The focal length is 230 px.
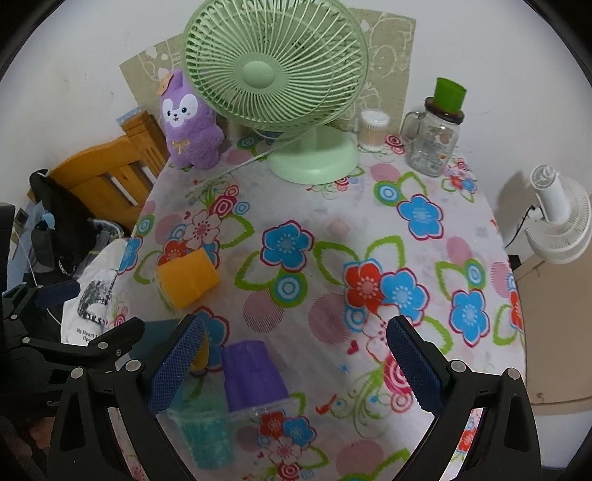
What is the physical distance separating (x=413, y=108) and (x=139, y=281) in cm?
64.8

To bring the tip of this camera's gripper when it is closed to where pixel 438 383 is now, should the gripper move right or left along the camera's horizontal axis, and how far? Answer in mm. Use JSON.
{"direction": "right", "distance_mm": 50}

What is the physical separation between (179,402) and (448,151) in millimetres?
577

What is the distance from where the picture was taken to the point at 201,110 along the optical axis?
34.2 centimetres

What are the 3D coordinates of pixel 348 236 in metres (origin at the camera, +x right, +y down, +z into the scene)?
(0.079, -0.024, 0.327)

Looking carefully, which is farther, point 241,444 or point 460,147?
point 460,147

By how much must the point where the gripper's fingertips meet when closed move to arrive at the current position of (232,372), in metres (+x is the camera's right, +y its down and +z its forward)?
(-0.063, 0.085, 0.074)

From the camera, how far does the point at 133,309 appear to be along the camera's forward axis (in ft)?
1.00

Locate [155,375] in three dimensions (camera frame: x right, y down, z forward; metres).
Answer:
(-0.050, 0.045, 0.063)

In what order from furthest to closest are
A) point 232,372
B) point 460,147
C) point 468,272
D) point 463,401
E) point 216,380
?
point 460,147 > point 468,272 > point 216,380 > point 232,372 > point 463,401

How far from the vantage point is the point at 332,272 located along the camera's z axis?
0.30 meters

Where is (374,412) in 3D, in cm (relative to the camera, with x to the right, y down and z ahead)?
(9.7, 19.1, 21.2)

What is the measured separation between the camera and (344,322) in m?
0.27

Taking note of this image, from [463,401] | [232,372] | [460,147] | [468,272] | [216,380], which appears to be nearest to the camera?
[463,401]

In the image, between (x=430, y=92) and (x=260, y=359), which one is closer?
(x=260, y=359)

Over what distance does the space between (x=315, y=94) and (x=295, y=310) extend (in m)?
0.26

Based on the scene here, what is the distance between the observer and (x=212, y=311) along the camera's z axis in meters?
0.29

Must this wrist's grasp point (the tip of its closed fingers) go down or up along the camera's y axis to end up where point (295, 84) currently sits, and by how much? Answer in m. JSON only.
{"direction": "up", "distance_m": 0.211}

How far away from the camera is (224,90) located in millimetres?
209

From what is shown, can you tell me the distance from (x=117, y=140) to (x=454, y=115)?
29.48 inches

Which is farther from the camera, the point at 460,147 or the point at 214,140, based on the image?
the point at 460,147

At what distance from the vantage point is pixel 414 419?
0.20 meters

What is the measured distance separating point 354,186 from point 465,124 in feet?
1.22

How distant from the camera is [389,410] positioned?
210 mm

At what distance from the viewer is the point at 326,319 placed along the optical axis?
10.84 inches

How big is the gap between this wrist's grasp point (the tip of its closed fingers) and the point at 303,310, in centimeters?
16.0

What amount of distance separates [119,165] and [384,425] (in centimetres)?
82.3
